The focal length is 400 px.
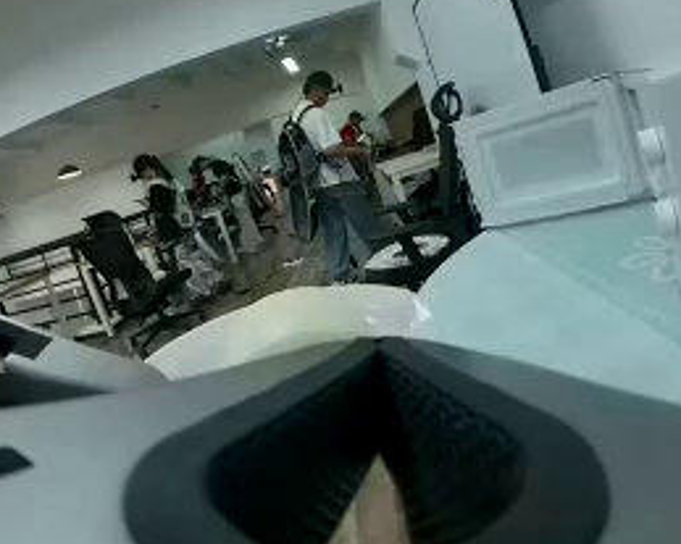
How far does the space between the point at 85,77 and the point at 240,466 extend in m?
4.087

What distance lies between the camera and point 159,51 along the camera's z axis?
2.942 meters

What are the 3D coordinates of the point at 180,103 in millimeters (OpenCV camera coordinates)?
(-1870, -1800, 4092)

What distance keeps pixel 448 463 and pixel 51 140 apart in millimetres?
5453

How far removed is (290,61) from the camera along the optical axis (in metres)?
3.926

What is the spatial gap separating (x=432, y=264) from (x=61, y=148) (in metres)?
4.586

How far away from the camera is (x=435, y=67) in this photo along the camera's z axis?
2168 mm

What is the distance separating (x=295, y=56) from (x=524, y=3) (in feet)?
10.597

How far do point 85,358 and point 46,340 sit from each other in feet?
0.068

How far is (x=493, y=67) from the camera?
138.3cm

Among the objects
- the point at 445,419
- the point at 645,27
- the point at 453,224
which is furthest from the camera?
the point at 453,224

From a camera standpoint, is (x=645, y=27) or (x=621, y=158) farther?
(x=645, y=27)

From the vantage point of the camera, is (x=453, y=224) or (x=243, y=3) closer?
(x=453, y=224)

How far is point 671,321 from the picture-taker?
363 mm

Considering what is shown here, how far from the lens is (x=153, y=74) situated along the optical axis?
3045 mm

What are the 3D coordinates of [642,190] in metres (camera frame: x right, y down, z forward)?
(0.572, -0.119, 0.631)

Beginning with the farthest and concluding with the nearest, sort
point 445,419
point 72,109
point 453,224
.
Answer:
point 72,109, point 453,224, point 445,419

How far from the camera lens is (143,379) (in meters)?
0.183

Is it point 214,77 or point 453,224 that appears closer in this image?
point 453,224

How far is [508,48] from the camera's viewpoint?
1190 mm

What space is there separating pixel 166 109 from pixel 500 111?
14.266 feet

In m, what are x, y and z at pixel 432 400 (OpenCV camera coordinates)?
(0.020, 0.029, 0.091)

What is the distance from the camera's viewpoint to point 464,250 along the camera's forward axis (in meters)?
0.820
